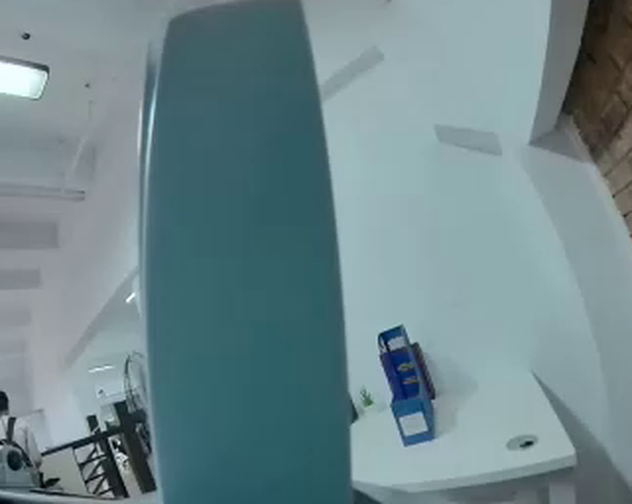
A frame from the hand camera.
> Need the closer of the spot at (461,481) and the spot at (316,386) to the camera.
the spot at (316,386)
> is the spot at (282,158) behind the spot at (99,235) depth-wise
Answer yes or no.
no
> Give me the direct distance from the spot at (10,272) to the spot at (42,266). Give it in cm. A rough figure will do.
approximately 48 centimetres
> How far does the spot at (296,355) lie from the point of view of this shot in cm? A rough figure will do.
approximately 6 centimetres
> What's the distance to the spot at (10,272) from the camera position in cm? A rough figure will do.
approximately 291 centimetres
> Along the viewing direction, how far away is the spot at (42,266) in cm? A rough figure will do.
approximately 334 centimetres
